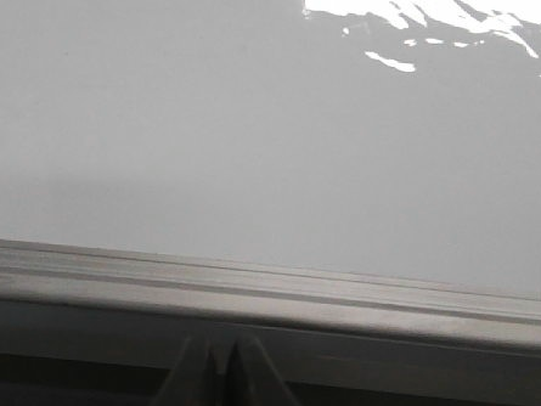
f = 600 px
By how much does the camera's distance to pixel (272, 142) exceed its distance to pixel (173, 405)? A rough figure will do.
Approximately 0.13m
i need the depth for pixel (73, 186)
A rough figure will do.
Approximately 0.21m
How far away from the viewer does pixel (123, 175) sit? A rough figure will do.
Approximately 0.21m
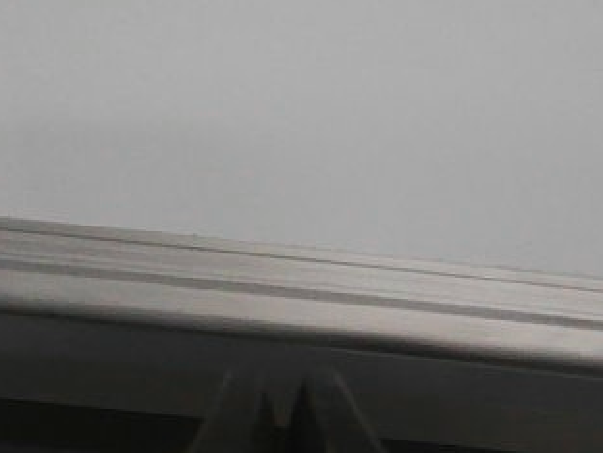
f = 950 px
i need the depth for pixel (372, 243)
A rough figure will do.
Approximately 0.21m
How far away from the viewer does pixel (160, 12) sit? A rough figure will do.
Approximately 0.21m
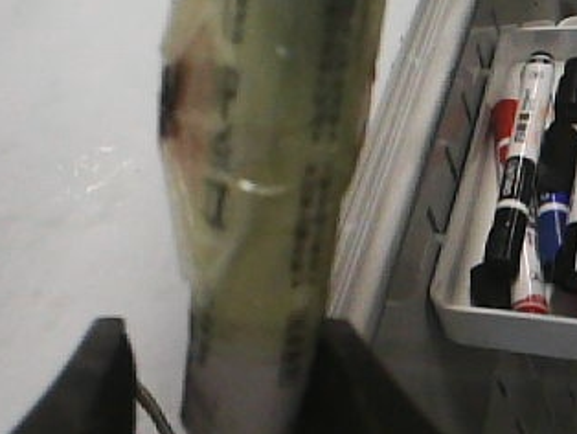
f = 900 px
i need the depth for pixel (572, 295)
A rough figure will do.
Approximately 0.41m
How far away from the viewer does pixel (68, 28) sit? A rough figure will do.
Approximately 0.25m
